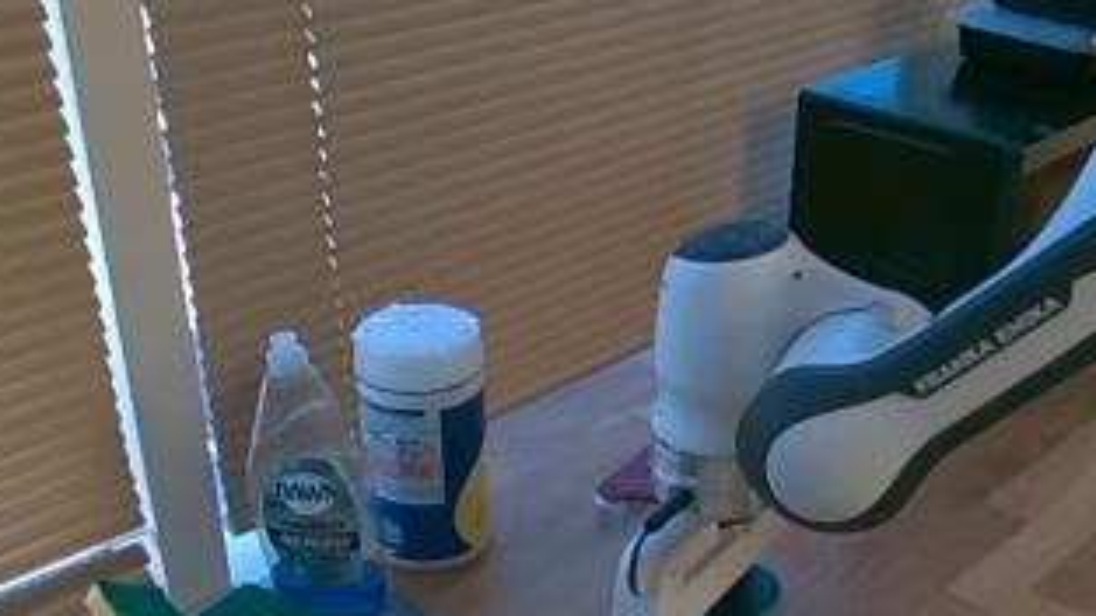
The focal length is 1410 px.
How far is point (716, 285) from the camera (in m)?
0.823
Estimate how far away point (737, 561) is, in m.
0.963
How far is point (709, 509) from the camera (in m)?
0.897
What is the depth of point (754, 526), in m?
0.971
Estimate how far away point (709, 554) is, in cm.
92.6
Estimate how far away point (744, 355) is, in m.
0.838
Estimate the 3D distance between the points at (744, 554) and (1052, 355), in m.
0.313
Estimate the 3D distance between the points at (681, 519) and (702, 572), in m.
0.042
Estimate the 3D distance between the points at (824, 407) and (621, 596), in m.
0.212
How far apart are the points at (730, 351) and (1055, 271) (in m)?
0.206
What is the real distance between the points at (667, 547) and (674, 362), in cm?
11.6
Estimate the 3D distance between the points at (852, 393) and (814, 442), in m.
0.033
